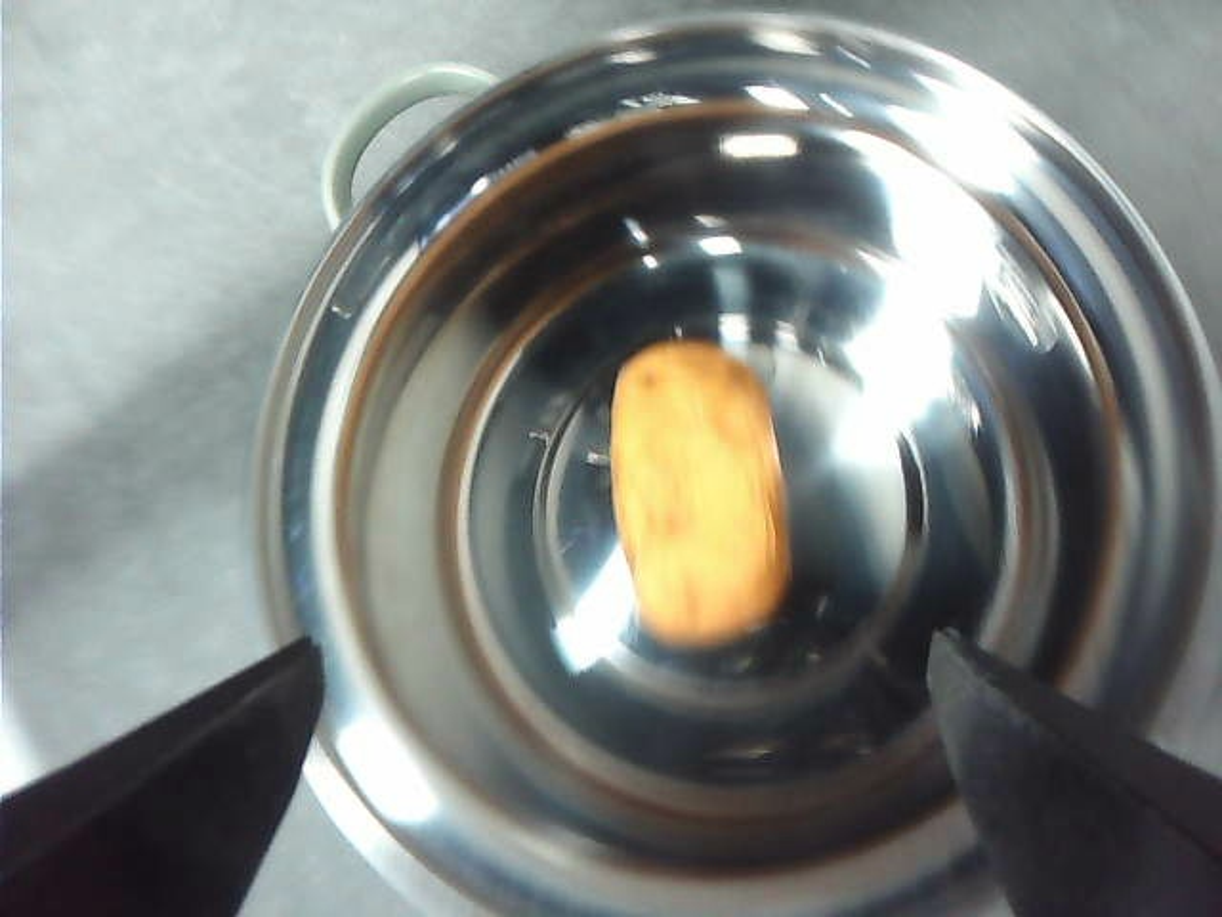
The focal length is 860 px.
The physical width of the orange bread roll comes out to 2.0 inches.
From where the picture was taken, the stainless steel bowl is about 9.9 inches away.
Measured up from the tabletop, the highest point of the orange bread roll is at 3.7 inches.
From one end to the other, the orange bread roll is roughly 3.6 inches.
